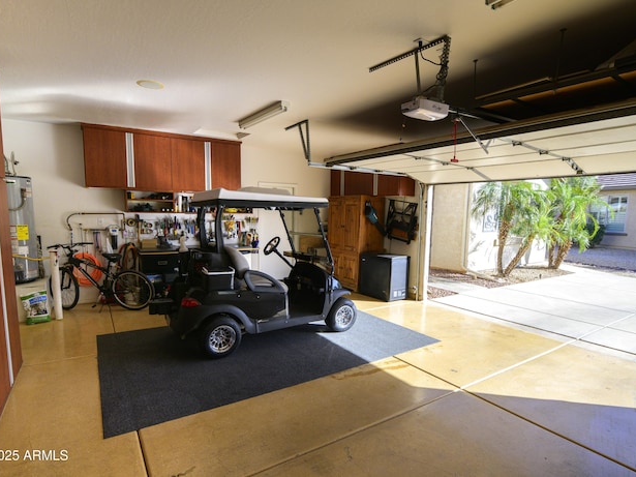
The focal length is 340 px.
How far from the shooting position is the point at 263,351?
4054 millimetres

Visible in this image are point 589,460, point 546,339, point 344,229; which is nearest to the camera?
point 589,460

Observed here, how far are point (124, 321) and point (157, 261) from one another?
114 centimetres

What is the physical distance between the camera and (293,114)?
4634 mm

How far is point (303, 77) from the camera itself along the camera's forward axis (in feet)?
11.0

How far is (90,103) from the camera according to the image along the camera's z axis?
171 inches

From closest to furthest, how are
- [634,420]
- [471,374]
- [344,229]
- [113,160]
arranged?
[634,420]
[471,374]
[113,160]
[344,229]

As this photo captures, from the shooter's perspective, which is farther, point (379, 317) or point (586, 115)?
point (379, 317)

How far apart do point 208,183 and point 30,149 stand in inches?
106

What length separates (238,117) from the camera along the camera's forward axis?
194 inches

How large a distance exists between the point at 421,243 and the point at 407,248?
0.34 m

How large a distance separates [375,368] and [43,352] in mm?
3763

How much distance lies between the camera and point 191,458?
227cm

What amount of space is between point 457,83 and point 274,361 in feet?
11.8

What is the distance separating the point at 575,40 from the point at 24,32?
416cm

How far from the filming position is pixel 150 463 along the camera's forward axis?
7.31 feet

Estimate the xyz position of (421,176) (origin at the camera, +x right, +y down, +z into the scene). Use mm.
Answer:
(1801, -1080, 5835)

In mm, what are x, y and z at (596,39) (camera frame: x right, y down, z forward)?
(2092, -1493, 2515)

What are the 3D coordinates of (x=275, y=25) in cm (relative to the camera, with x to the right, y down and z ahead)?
(-31, -154, 243)

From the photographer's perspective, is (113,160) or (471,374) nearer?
(471,374)

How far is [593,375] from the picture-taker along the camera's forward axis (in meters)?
3.59

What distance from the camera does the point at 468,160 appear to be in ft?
14.6

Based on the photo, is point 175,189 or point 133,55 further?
point 175,189
